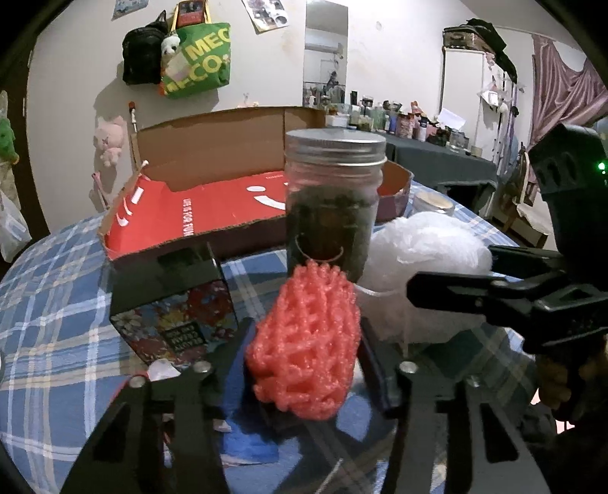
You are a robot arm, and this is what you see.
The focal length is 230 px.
Of pixel (x=365, y=257) and pixel (x=235, y=301), the one in front from the camera's view is pixel (x=365, y=257).
Pixel (x=386, y=402) lies at roughly 6.5 cm from the camera.
The z-distance from the camera to pixel (x=283, y=98) is 107.8 cm.
The range from the camera to pixel (x=129, y=358) is 12.5 cm.
In camera coordinates, pixel (x=266, y=222) has a depth of 20.7 cm.
The distance from the camera to pixel (x=235, y=374) is 7.4 cm.
